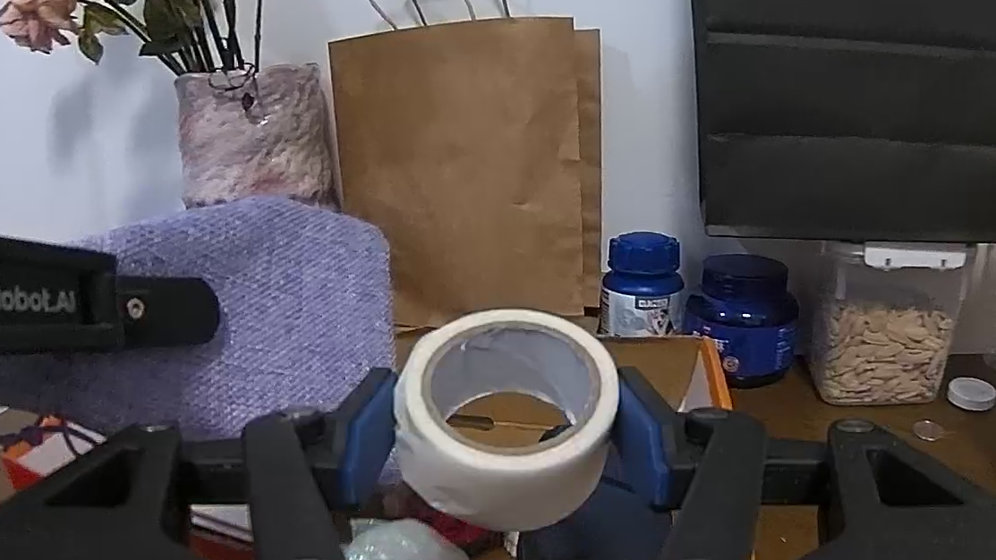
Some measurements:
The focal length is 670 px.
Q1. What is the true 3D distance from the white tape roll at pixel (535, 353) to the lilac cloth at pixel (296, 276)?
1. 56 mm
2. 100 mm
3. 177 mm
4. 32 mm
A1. 2.

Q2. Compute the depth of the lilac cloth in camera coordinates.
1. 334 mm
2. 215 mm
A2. 2.

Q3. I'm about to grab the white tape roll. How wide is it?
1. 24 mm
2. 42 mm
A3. 2.

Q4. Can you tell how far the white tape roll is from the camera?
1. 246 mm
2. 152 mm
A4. 2.

